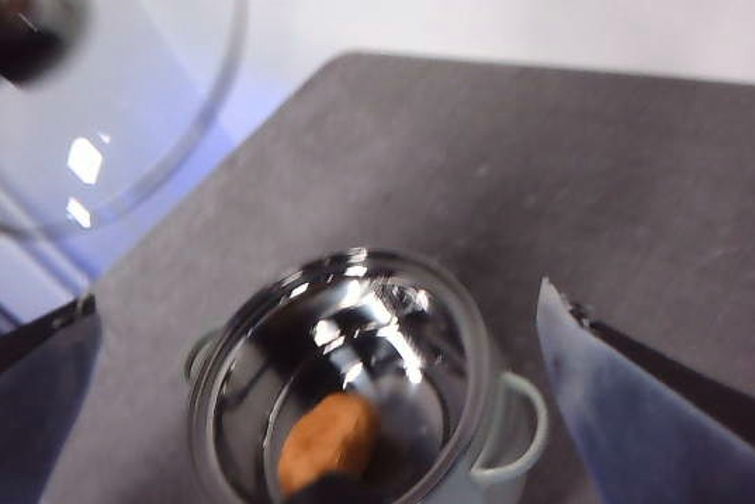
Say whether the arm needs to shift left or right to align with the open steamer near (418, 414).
Confirmed: right.
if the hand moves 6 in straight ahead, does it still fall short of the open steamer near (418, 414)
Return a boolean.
true
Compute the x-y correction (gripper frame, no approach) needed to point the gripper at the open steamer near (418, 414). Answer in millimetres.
You'd move 79 mm to the right and 293 mm down.
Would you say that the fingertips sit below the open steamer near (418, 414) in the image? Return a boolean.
False.
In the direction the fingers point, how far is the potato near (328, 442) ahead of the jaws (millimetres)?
248 mm along the approach axis.
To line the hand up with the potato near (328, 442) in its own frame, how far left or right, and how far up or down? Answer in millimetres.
Aligning the claw with the potato near (328, 442) in the tool frame takes 3 mm to the right and 266 mm down.
